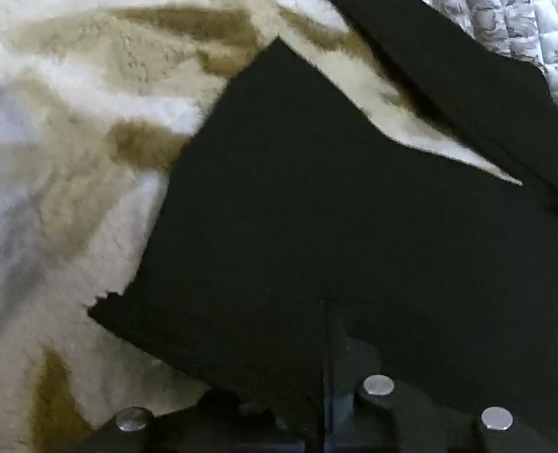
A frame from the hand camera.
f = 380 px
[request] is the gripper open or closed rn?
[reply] It looks closed or nearly closed, with the dark parts meeting near the bottom center, though they're hard to make out against the black cloth.
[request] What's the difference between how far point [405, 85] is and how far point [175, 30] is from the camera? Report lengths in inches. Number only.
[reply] 3.0
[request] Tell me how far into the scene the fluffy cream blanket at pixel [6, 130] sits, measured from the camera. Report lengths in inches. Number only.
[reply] 3.6
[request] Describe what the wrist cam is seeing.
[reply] A large piece of black fabric with angular, partly ragged edges lies on a soft cream and brown patterned blanket. Another dark strip of material and a bit of shiny quilted material show at the top right. Dark gripper parts with round silver fasteners are at the bottom edge.
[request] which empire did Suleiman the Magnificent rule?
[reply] The Ottoman Empire
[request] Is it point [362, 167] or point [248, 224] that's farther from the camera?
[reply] point [362, 167]
